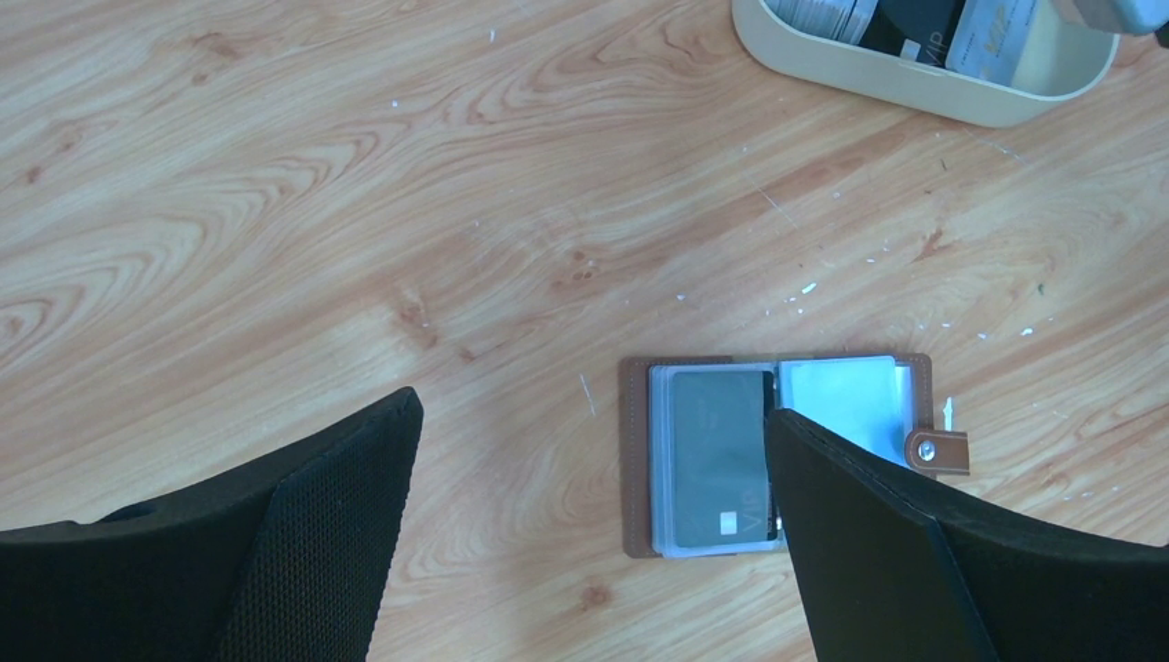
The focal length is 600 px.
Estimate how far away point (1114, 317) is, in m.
0.330
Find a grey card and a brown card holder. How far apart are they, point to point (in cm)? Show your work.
Grey card: at (720, 407), depth ≈ 29.7 cm
Brown card holder: at (943, 458), depth ≈ 28.7 cm
Offset across the image ≈ 11.0 cm
Depth offset = 29.7 − 28.7 = 1.0 cm
Distance = √(offset across the image² + depth offset²) = √(11.0² + 1.0²) = 11.0 cm
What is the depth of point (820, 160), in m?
0.327
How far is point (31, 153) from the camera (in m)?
0.306
